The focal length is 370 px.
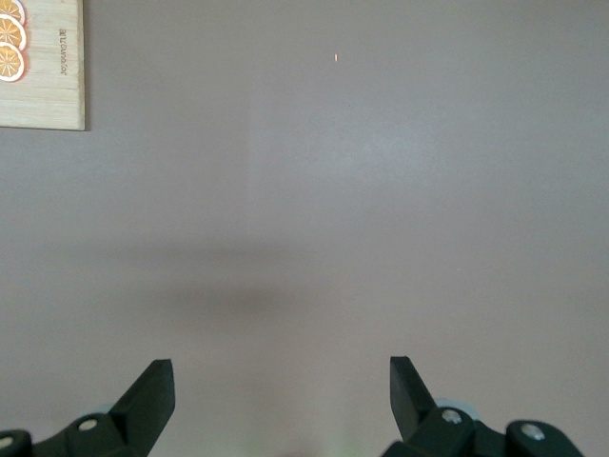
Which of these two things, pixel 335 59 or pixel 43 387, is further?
pixel 43 387

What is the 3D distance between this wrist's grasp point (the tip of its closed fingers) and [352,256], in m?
0.48

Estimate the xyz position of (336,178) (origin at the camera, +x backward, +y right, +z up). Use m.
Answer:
(-0.625, 0.050, 0.087)

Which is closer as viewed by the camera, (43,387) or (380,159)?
(380,159)

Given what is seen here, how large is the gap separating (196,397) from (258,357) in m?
0.14

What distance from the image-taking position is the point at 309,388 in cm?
66.8

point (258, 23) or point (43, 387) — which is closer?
point (258, 23)

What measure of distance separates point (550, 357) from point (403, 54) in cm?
59.0

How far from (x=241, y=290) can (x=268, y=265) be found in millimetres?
68

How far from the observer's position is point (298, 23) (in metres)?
0.60

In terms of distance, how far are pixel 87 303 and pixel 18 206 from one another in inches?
8.08

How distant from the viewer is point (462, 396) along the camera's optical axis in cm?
66.5

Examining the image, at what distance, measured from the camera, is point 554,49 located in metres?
0.60

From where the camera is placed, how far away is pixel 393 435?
676mm

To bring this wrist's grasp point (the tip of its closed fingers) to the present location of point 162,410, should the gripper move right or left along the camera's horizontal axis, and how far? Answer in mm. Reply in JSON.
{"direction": "left", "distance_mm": 46}

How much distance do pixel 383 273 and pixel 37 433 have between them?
27.80 inches

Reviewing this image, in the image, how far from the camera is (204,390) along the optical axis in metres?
0.67

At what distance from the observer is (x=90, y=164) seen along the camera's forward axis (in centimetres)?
62.7

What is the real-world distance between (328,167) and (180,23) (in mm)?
339

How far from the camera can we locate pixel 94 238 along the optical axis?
0.64 m

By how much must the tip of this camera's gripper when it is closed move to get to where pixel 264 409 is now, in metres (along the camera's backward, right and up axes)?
(-0.509, -0.068, -0.271)

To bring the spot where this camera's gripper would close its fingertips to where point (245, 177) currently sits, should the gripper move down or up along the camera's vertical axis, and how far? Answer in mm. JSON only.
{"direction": "up", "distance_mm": 149}

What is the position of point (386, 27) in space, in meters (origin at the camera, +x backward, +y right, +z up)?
(-0.597, 0.130, 0.331)

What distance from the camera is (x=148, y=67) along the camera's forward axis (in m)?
0.61

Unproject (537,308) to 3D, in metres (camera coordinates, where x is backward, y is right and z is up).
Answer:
(-0.646, 0.407, -0.140)
